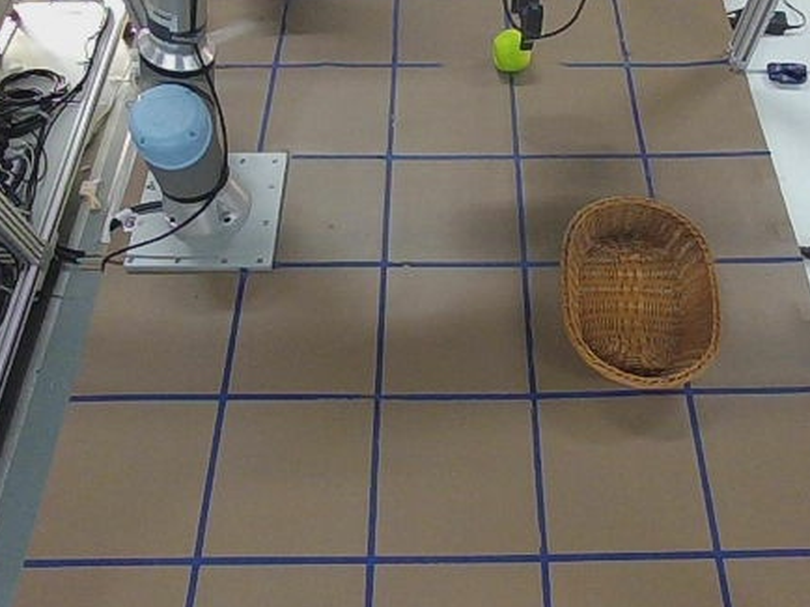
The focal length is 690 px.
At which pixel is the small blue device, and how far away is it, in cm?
(781, 71), 149.2 cm
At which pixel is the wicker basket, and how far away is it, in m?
(641, 290), 1.128 m
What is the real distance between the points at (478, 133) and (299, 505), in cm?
75.2
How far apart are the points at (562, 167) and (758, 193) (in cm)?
35.6
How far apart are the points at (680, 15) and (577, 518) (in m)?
1.107
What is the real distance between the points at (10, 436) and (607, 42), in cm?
182.6
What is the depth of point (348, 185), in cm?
126.4
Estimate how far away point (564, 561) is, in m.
0.941
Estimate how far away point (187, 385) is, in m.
1.072
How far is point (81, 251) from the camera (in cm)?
214.9
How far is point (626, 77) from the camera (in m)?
1.397
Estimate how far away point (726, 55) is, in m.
1.398
